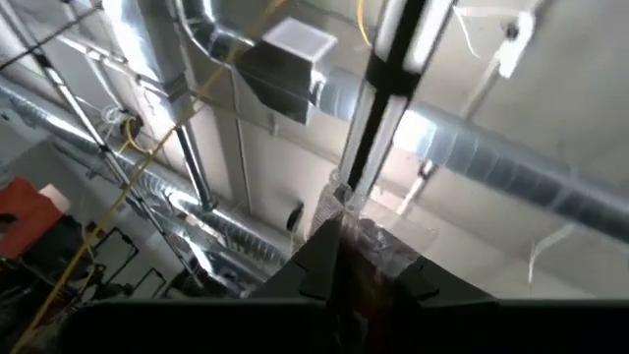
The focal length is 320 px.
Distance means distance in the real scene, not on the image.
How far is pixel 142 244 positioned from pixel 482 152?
4894 mm

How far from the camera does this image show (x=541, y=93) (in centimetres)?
145.4

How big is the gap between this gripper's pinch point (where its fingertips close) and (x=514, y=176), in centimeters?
164.4

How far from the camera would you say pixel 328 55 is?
1.857m

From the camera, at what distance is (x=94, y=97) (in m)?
3.950

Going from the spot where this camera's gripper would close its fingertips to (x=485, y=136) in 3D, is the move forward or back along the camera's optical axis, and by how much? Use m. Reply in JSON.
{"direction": "forward", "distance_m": 1.366}

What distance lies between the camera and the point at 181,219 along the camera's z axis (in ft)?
16.194

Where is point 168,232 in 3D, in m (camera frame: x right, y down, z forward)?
(-2.308, 0.816, 4.927)

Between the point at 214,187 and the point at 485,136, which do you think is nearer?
the point at 485,136

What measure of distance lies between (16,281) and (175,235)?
74.29 inches

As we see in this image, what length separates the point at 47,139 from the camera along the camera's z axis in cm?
439.6

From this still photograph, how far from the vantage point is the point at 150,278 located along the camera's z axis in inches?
185.39

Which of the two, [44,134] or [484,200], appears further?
[44,134]

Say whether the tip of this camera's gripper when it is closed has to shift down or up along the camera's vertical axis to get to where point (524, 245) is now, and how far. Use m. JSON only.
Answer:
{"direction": "down", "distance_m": 0.506}

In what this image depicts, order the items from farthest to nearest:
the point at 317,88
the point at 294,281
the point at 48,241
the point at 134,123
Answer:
the point at 134,123, the point at 48,241, the point at 317,88, the point at 294,281

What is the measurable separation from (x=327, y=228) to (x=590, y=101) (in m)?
1.788

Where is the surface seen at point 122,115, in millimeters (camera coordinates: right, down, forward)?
(-2525, -836, 4094)

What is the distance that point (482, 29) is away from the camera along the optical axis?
4.590 feet

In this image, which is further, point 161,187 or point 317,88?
point 161,187

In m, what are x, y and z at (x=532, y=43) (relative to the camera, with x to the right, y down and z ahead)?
(0.910, -0.576, 1.331)

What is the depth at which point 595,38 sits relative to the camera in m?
1.214

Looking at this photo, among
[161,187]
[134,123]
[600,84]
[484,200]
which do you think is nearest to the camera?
[600,84]

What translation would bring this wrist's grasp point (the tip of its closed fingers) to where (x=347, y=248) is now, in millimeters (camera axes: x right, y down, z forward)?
(-2, -1, -24)

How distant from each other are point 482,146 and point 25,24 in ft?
14.006

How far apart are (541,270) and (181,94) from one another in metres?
3.746

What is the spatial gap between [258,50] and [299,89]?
1.094 feet

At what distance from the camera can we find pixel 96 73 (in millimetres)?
3516
